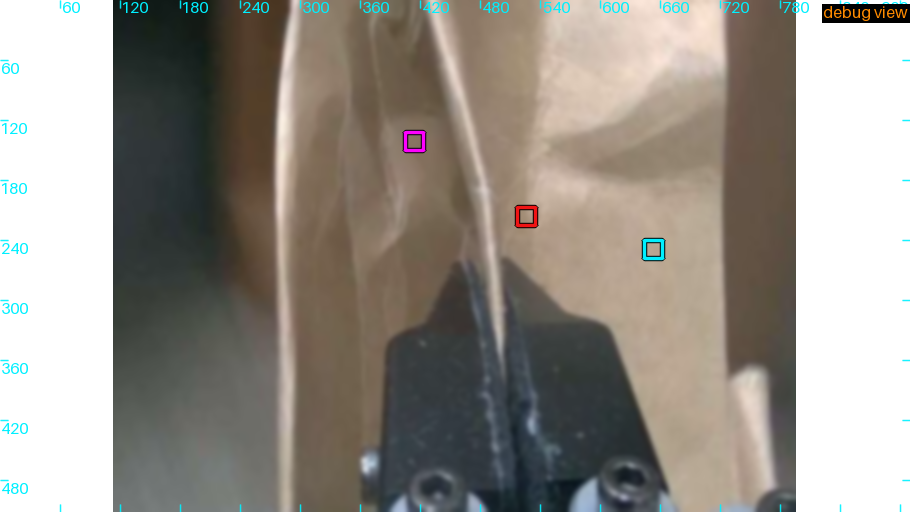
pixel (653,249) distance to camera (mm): 169
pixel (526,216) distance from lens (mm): 166
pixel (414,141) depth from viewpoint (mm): 172
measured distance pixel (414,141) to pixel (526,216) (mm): 29
